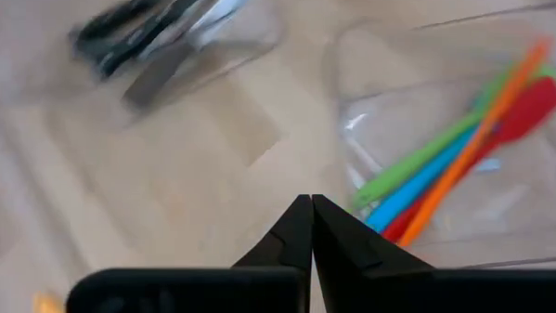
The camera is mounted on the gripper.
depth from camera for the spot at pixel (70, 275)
Roughly 313 millimetres.
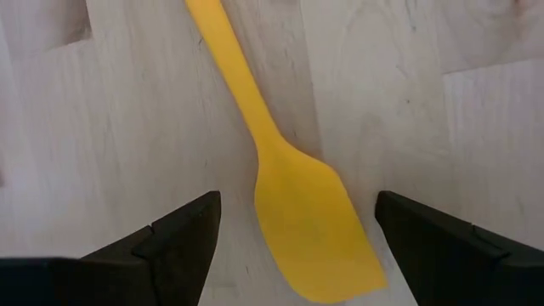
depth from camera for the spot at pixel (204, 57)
Roughly 88 millimetres.
